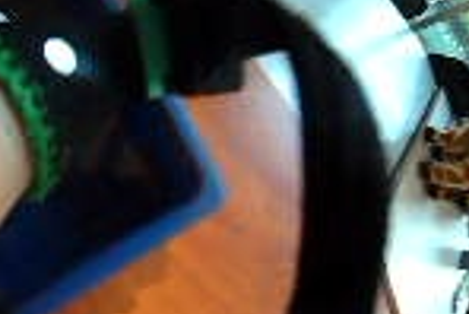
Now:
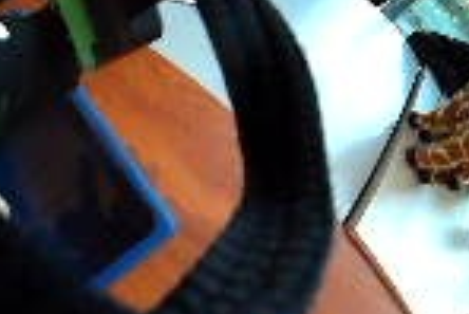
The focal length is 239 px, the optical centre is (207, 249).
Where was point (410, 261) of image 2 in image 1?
[407, 269]
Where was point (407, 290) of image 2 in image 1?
[400, 295]
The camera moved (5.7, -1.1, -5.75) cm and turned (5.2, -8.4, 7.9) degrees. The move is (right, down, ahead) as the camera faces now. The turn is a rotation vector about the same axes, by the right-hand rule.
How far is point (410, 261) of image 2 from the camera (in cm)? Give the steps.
Match in image 1: (407, 269)
Lens distortion: too large to triangulate
Estimated depth ≈ 38.1 cm
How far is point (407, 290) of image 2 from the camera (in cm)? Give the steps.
Match in image 1: (400, 295)
Lens distortion: too large to triangulate
Estimated depth ≈ 37.8 cm
